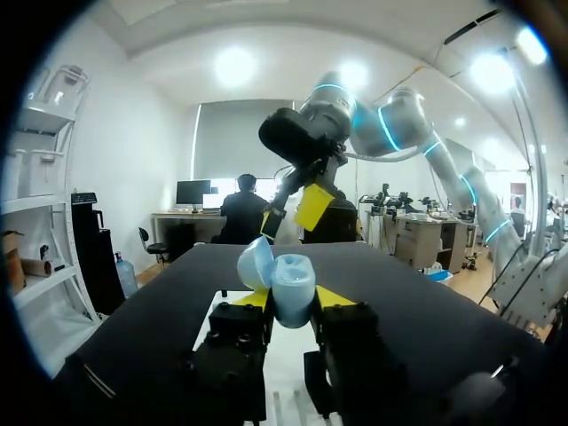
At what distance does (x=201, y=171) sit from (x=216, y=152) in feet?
1.221

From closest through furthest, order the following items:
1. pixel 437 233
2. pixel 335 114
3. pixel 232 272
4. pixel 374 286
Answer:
pixel 335 114, pixel 374 286, pixel 232 272, pixel 437 233

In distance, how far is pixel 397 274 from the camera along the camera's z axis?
1.311 ft

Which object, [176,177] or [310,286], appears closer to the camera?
[310,286]

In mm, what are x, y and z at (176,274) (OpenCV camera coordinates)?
(-287, 142, 381)

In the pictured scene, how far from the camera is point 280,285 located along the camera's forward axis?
0.321ft

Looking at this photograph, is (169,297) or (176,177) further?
(176,177)

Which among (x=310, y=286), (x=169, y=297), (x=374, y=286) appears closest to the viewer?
(x=310, y=286)

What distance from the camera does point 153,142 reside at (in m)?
1.788

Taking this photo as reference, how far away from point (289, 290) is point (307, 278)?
0.012 m

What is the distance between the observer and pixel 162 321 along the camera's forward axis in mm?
203

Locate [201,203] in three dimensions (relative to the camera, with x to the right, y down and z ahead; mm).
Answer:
(-1208, -180, 2285)

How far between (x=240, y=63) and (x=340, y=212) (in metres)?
2.012

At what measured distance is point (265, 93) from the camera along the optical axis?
2334mm

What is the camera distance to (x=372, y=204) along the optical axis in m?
2.534

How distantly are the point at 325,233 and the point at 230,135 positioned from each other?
2.074 metres

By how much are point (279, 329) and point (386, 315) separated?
0.172m

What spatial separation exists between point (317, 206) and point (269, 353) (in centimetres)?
17.7

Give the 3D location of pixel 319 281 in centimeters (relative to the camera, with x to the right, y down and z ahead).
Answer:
(6.0, 14.2, 39.1)

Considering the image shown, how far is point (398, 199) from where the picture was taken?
179.9 cm

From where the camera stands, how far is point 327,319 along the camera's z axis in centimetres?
7.3

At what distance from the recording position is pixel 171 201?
237.2cm

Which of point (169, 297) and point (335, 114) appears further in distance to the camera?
point (169, 297)
